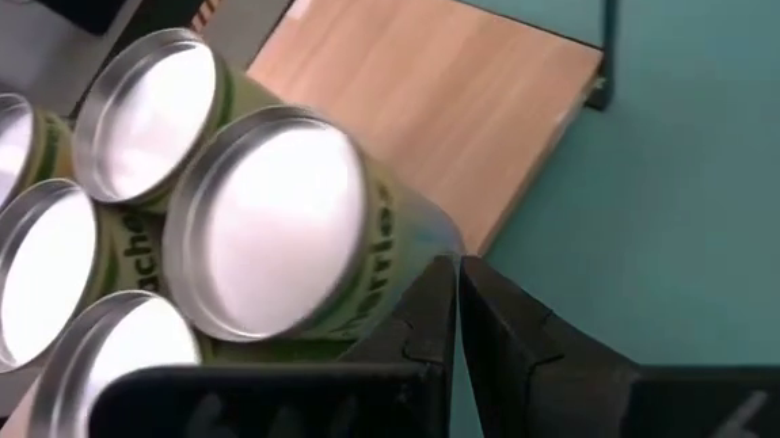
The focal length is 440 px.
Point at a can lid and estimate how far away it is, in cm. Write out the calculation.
Pixel: (37, 254)
Edges: (37, 185), (37, 357)
Span in the image = 357 - 185 = 172 px
True span ≈ 6.8 cm
Distance from the camera = focal length * true span / span in the image = 440 * 6.8 / 172 = 17.4 cm
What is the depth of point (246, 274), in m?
0.133
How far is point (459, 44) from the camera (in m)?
0.241
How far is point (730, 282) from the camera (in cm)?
19.9
